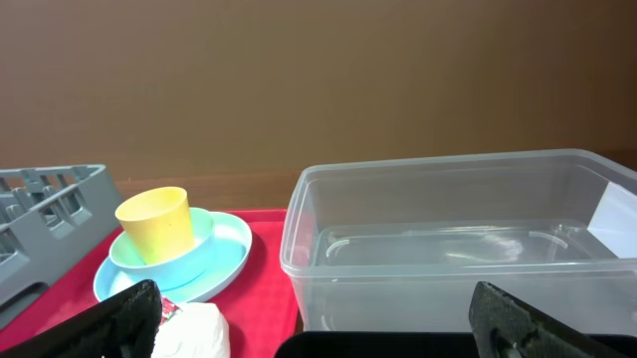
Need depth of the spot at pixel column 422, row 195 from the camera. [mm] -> approximately 390 mm
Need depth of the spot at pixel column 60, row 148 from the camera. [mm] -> approximately 682 mm
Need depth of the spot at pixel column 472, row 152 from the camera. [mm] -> approximately 595 mm
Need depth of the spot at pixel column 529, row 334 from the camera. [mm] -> approximately 70 mm
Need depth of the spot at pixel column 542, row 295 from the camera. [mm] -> approximately 217 mm
